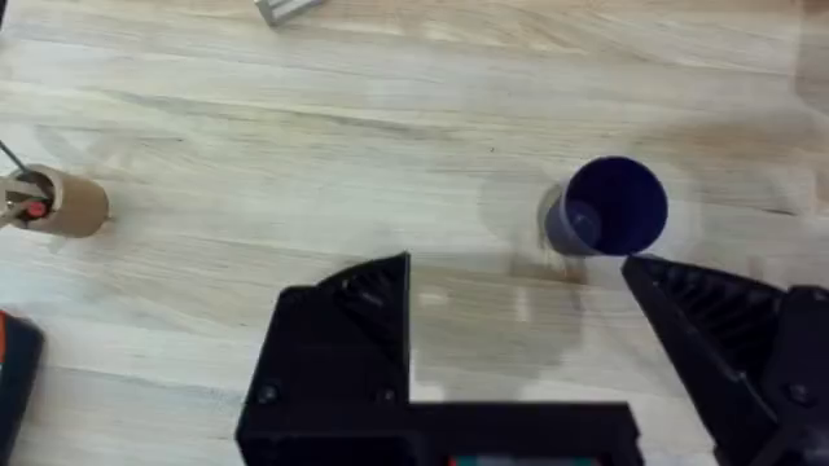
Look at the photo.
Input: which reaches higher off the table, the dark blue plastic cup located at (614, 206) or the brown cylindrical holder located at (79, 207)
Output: The dark blue plastic cup.
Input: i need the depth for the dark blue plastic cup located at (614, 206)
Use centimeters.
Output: Approx. 41.3 centimetres.
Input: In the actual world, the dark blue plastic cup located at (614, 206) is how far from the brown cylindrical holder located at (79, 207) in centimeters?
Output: Approx. 48.1 centimetres.
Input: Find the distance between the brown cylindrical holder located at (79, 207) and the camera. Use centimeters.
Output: Approx. 43.0 centimetres.
